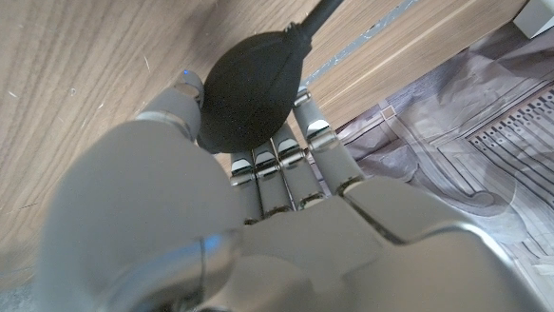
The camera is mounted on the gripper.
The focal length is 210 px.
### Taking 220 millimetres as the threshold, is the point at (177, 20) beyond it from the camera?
no

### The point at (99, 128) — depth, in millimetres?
approx. 212 millimetres

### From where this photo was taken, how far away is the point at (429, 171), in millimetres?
approx. 442 millimetres

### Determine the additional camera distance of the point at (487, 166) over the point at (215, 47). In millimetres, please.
approx. 222 millimetres

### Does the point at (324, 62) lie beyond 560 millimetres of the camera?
no

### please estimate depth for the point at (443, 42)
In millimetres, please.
approx. 383 millimetres

